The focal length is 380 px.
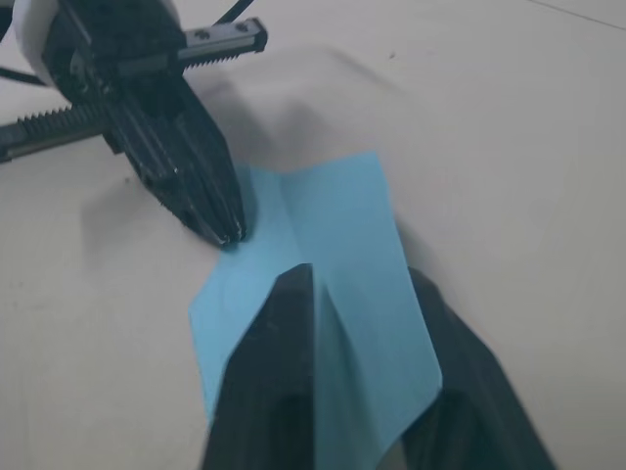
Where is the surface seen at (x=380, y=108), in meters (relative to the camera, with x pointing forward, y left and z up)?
(0.183, -0.032, 0.059)

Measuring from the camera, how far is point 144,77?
0.454 ft

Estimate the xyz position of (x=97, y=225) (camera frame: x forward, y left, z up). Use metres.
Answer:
(0.157, 0.089, 0.003)

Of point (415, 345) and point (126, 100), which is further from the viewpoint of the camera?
point (126, 100)

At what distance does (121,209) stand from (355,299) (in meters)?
0.116

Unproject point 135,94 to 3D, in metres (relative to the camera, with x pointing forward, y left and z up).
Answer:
(0.138, 0.064, 0.050)

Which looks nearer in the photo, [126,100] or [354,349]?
[354,349]

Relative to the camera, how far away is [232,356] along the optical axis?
0.065 metres

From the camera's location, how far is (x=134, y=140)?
135mm

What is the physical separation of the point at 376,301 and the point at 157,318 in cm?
8.0

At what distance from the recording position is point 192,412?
0.353ft

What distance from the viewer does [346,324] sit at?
0.091m

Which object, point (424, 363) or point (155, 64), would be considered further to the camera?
point (155, 64)

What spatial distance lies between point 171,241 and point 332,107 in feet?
0.322

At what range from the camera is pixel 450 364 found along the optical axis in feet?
0.204

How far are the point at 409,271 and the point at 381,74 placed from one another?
0.143 m

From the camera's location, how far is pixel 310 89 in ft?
0.637

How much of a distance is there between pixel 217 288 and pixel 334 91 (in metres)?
0.118

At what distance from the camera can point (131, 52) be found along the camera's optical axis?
128 mm

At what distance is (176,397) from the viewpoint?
4.37 inches

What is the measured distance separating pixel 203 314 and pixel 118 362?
30mm
